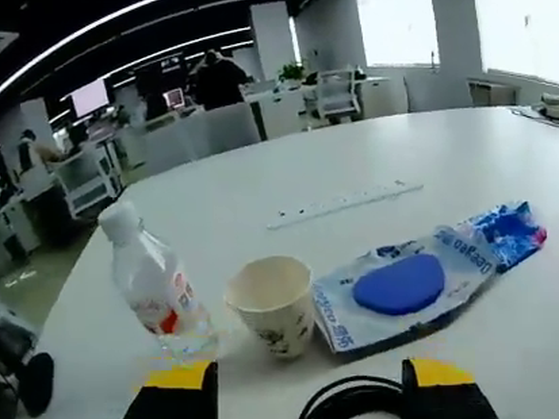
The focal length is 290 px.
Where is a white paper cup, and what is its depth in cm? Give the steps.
Position in the image: (270, 291)
Endpoints: (247, 263), (310, 334)
Size in pixels = √((310 − 247)² + (334 − 263)²) = 95 px
True size ≈ 8.3 cm
Distance = focal length × true size ÷ size in pixels = 290 × 8.3 ÷ 95 = 25.3 cm
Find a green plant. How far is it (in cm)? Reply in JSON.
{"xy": [291, 72], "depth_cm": 319.1}
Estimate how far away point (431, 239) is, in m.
0.339
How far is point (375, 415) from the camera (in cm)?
19.2
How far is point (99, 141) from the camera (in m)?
2.533
